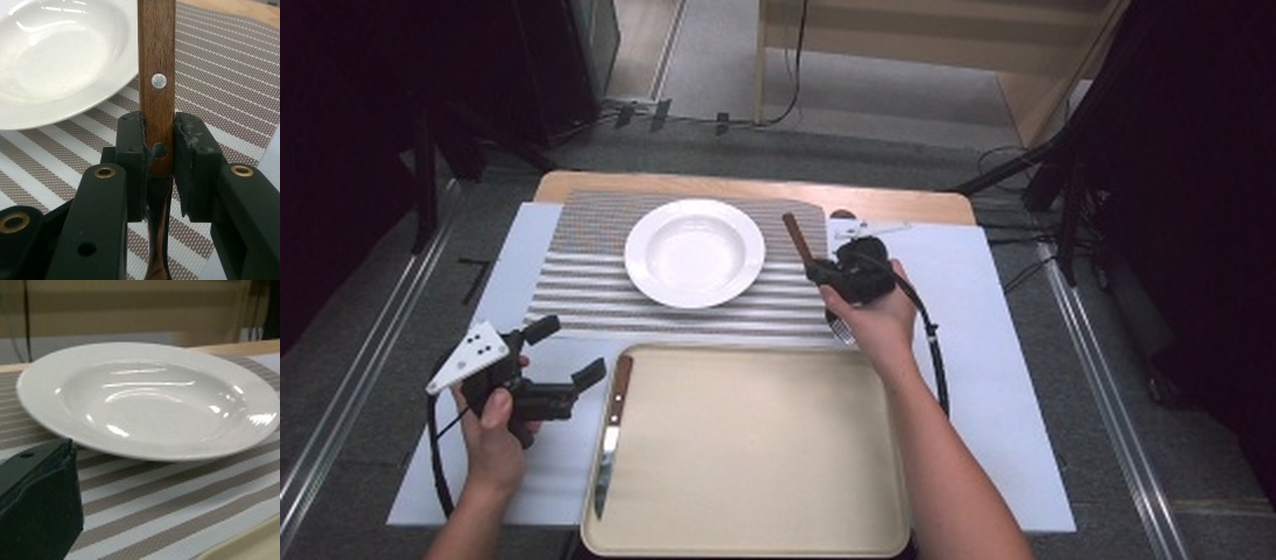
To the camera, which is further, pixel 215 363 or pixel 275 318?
pixel 275 318

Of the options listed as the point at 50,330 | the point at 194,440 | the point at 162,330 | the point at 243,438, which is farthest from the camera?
the point at 162,330

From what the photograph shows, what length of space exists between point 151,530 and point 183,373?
0.205m

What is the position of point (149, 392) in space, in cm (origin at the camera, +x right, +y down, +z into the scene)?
(1.1, -2.6, 38.4)

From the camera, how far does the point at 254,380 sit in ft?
1.191

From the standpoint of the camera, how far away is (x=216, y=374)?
0.385 m

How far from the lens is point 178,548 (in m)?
0.221

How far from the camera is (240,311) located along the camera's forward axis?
1951 mm

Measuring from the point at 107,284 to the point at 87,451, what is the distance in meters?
1.385

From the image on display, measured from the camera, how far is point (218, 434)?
317 mm

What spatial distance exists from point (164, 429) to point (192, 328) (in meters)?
1.613

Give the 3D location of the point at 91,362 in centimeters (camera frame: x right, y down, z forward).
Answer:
(-4.2, -5.3, 38.1)

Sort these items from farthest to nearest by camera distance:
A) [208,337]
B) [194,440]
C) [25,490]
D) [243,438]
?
[208,337], [194,440], [243,438], [25,490]

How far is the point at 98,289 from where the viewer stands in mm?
1567

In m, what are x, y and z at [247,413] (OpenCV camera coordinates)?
(0.091, -0.006, 0.320)

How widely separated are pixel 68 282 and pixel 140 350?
3.934 feet

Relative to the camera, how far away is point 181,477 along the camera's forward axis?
28.0 centimetres

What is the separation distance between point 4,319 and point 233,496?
1.390m

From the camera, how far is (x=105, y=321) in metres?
1.631

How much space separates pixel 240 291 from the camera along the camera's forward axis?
191.9 centimetres

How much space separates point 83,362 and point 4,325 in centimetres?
122.5

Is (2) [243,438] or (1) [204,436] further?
(1) [204,436]
